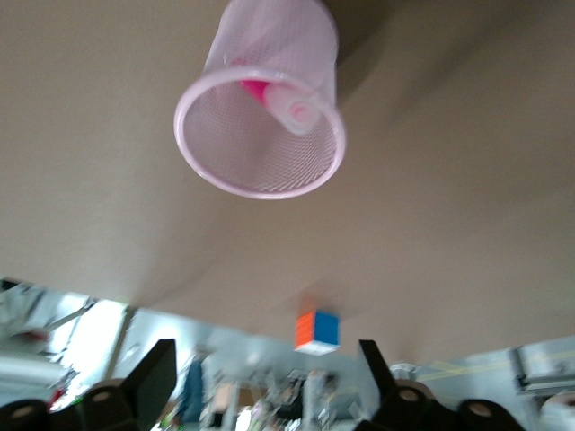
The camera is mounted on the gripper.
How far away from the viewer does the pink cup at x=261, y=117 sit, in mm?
240 mm from the camera.

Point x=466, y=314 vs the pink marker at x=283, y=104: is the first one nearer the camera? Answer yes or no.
no

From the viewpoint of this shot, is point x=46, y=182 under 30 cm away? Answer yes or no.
no

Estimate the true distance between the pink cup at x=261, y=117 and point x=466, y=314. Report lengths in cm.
About 60.2 cm apart.

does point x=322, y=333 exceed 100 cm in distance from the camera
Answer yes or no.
no

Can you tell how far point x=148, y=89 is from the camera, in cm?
Close to 27.0 cm.

